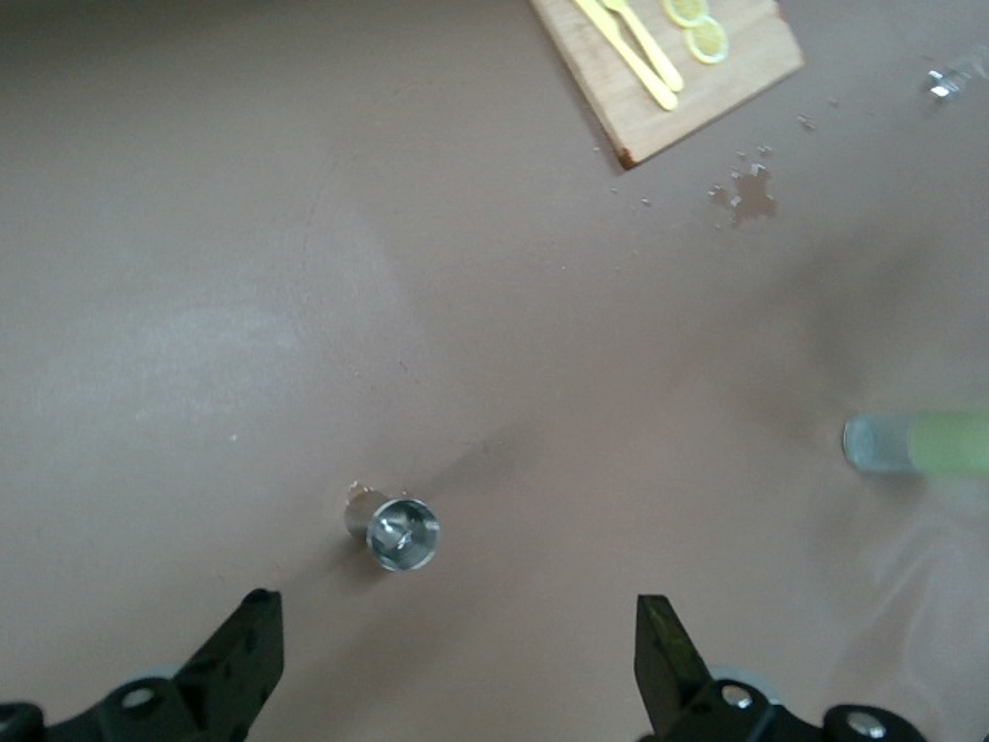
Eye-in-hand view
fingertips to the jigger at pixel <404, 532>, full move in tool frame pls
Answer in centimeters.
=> Move the gripper 5.6 cm to the left, 6.7 cm down and 24.4 cm forward.
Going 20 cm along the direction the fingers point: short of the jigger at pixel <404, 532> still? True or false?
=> True
